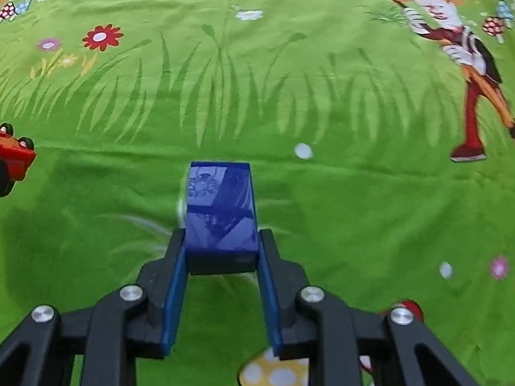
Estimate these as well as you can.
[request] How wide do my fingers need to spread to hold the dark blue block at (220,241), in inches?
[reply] Around 1.1 in.
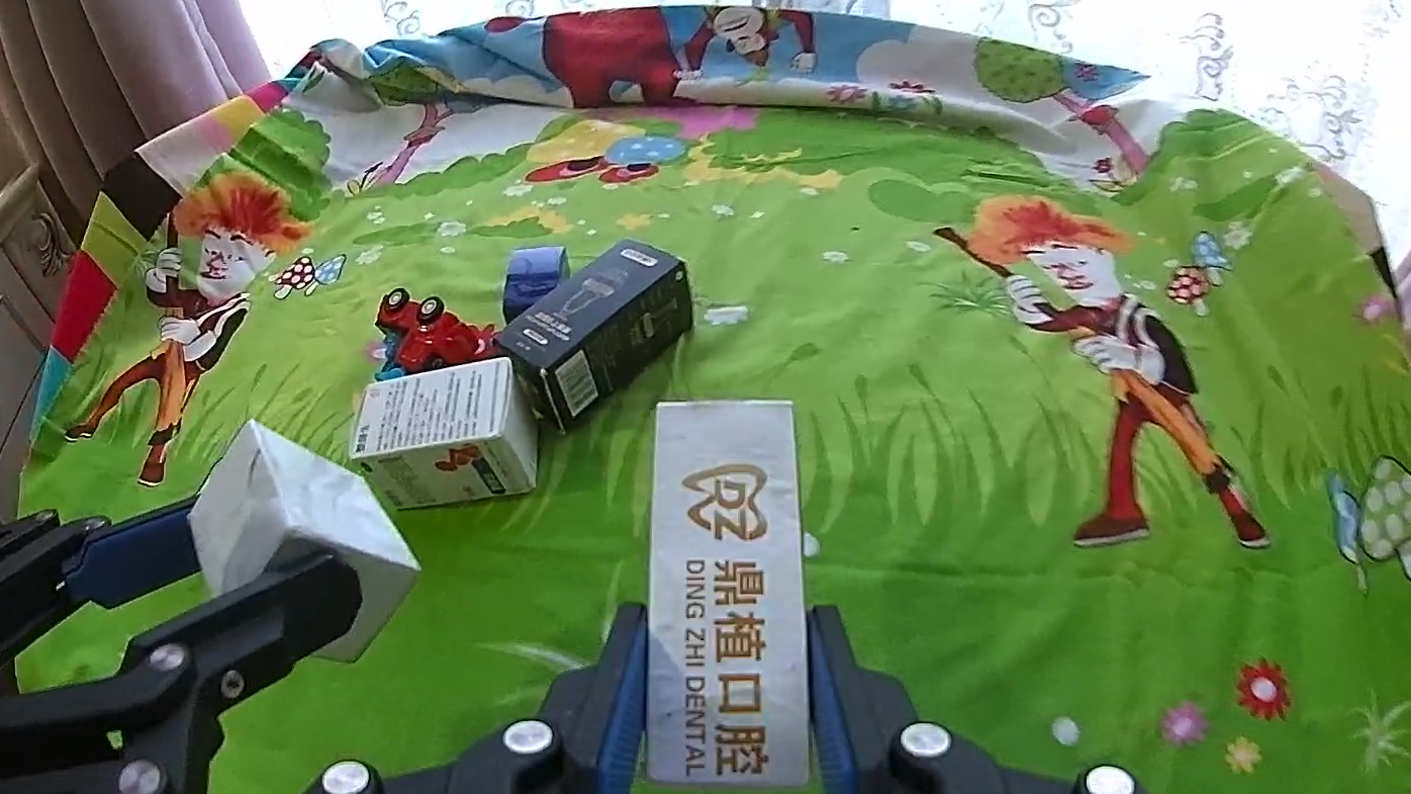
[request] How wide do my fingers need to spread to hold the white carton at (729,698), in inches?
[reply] Around 1.1 in.
